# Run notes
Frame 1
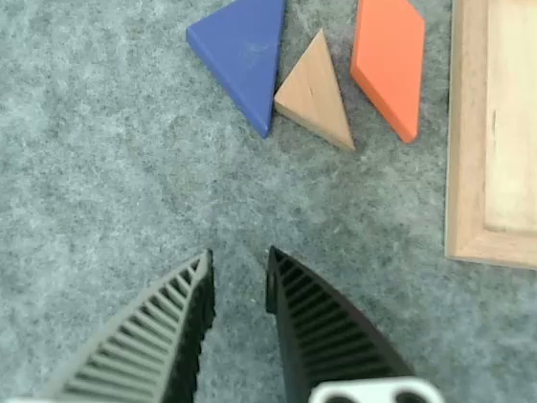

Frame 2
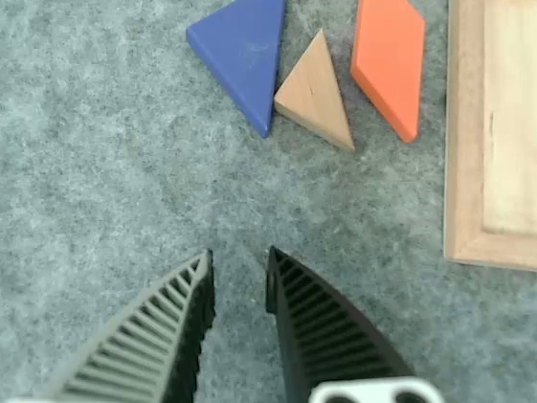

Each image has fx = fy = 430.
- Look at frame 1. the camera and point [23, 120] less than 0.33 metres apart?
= yes
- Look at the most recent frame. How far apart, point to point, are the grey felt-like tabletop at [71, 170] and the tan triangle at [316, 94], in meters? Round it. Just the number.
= 0.09
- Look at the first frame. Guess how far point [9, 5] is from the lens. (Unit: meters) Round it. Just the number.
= 0.17
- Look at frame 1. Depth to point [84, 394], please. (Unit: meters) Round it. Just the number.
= 0.08
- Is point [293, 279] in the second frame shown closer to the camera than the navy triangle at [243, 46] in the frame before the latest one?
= yes
